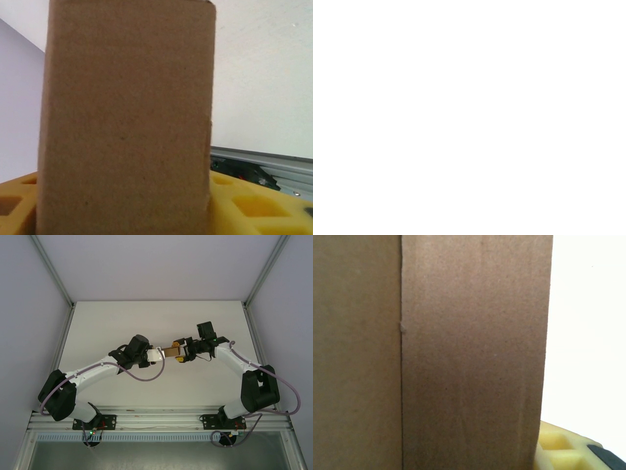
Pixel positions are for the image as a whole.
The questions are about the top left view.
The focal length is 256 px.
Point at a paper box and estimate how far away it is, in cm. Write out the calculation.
Pixel: (126, 118)
Opposite edges: (41, 105), (211, 111)
Size in pixels = sqrt((211 - 41)**2 + (111 - 105)**2) = 170 px
Physical size ~ 4.1 cm
Depth = focal length * physical size / size in pixels = 256 * 4.1 / 170 = 6.2 cm
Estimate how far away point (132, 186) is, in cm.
6.1
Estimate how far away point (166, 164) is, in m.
0.062
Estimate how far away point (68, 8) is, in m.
0.058
